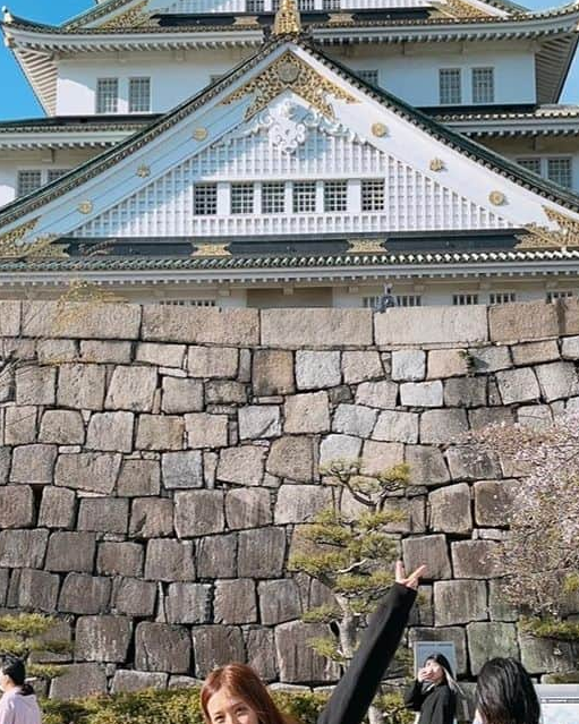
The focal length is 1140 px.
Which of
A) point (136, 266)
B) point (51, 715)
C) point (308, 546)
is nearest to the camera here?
point (51, 715)

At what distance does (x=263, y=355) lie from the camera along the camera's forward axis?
17233 mm

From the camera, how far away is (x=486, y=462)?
16.3 metres

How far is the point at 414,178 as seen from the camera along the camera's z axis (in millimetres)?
23011

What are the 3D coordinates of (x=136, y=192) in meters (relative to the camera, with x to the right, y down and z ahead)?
(-3.00, -3.29, 22.83)

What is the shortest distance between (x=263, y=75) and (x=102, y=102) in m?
7.33

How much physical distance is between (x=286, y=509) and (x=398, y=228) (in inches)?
325

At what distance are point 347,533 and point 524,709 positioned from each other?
420 inches

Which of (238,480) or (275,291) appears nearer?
(238,480)

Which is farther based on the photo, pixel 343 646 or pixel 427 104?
pixel 427 104

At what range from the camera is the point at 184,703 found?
13.4 meters

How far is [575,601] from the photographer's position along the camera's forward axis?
1519 cm

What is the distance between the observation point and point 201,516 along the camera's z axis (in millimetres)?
16226

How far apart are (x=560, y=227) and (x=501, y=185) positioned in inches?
58.4

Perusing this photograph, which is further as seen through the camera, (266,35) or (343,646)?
(266,35)

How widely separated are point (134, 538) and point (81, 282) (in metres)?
5.52

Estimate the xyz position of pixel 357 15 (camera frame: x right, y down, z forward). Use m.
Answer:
(1.70, -8.55, 29.41)

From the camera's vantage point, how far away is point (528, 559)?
14.8m

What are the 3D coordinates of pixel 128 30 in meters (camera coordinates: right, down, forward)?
(-3.92, -8.04, 28.89)

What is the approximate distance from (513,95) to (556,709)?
20229 millimetres

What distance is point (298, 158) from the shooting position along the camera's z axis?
2335cm

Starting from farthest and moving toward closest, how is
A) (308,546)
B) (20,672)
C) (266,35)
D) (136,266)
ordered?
(266,35)
(136,266)
(308,546)
(20,672)

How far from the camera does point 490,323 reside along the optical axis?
17.3 meters
